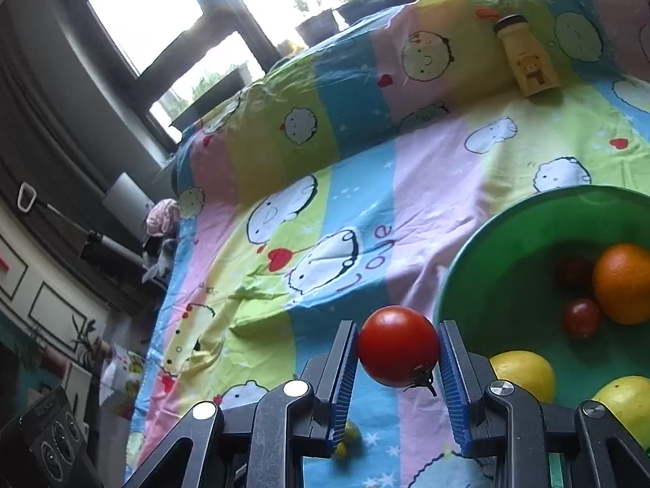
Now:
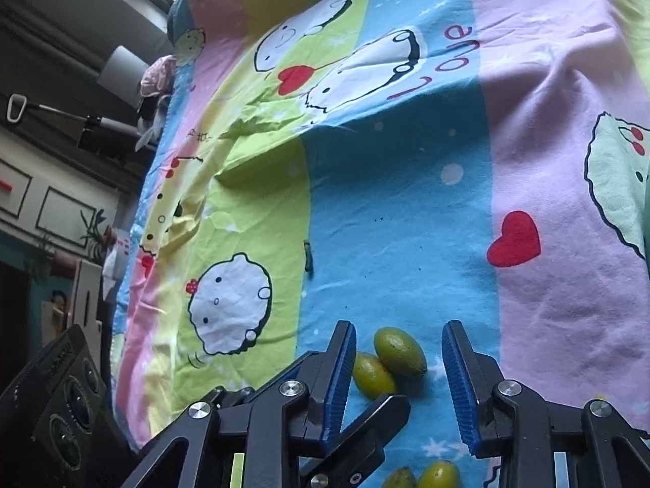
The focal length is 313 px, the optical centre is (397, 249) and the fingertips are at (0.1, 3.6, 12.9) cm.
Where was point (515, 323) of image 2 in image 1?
[406, 412]
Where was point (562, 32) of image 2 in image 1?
[445, 226]
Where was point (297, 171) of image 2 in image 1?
[286, 332]
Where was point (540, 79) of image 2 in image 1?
[417, 276]
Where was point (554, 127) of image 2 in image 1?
[424, 305]
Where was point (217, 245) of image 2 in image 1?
[235, 374]
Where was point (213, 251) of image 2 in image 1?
[232, 378]
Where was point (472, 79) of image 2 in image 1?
[381, 279]
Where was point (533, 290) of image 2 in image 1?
[412, 393]
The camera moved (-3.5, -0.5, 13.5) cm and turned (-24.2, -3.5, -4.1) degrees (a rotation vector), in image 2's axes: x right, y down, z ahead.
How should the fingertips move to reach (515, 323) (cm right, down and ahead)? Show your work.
Same point in image 1: (406, 412)
Lens distortion: too large to triangulate
Depth ≈ 12.5 cm
Right of the camera ≈ 5.1 cm
Down from the camera ≈ 3.2 cm
Offset = (right, down, depth) - fingertips = (5.1, 3.2, 12.5) - (0.1, 3.6, 12.9) = (5.0, -0.4, -0.4) cm
Between the fingers? maybe
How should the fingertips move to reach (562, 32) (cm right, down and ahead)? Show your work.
Same point in image 1: (445, 226)
Lens distortion: too large to triangulate
Depth ≈ 14.8 cm
Right of the camera ≈ 10.9 cm
Down from the camera ≈ -14.3 cm
Offset = (right, down, depth) - fingertips = (10.9, -14.3, 14.8) - (0.1, 3.6, 12.9) = (10.8, -17.9, 1.9) cm
Between the fingers? no
